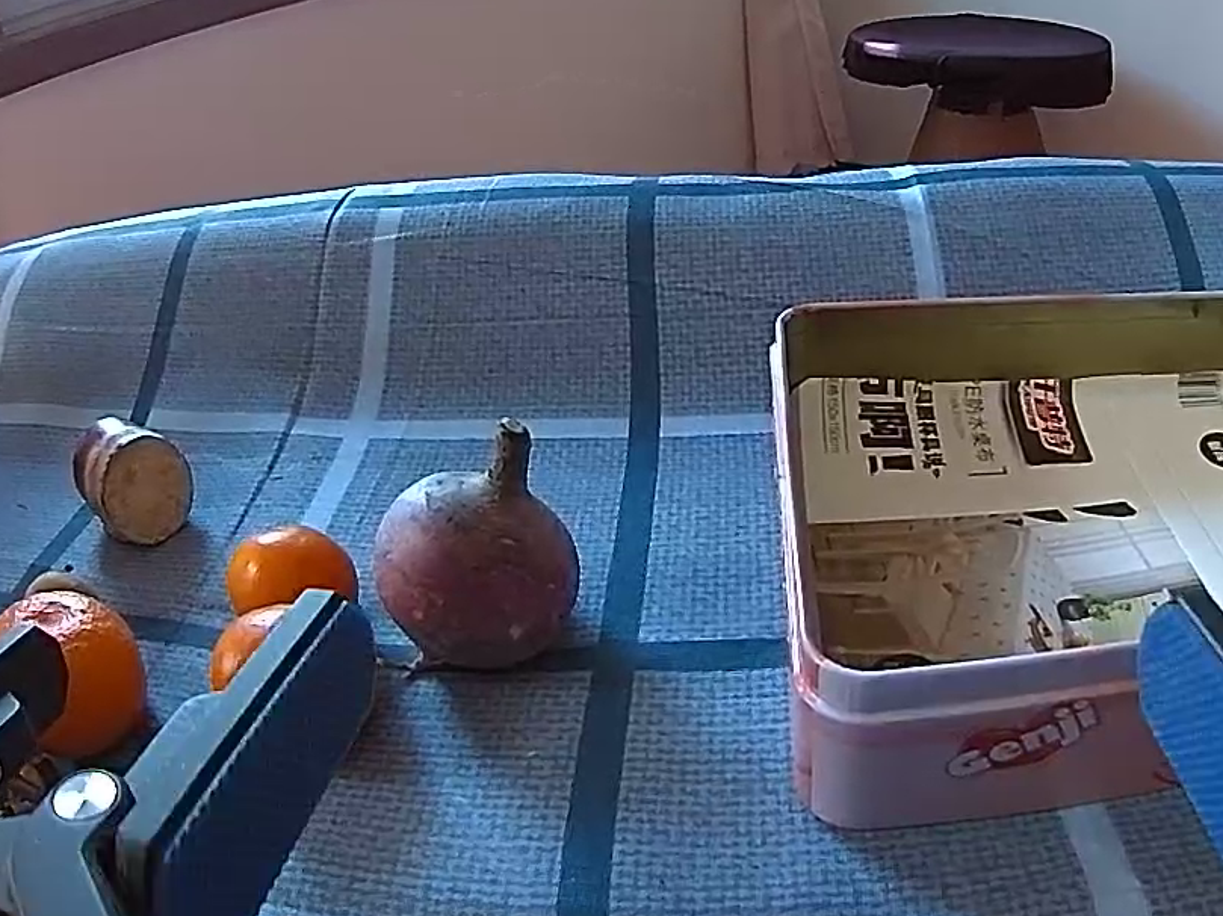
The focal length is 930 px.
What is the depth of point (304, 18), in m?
1.248
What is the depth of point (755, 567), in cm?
25.3
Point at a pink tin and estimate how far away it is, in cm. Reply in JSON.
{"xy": [1015, 733], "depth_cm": 15.9}
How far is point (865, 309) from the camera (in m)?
0.284
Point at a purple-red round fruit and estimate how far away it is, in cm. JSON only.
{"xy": [478, 570], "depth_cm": 20.2}
